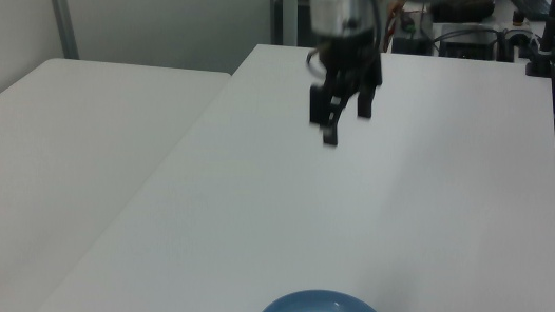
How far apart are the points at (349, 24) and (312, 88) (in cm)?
9.6
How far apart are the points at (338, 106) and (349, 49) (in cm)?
8.3
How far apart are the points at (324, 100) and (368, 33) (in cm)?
10.3
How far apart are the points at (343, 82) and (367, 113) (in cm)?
10.9
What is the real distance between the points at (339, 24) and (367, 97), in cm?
16.9
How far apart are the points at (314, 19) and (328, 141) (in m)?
0.17
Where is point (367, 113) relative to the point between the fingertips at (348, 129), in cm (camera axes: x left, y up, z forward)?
-3.2, 2.6, 1.5
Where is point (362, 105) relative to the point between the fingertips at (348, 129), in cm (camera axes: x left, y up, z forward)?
-2.4, 3.7, 1.4
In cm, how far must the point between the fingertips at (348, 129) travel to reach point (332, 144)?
5.0
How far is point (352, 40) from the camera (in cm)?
83.8
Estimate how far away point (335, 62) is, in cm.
86.2
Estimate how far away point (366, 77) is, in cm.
91.6
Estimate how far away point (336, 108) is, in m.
0.90
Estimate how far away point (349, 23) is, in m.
0.81
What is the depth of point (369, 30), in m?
0.85
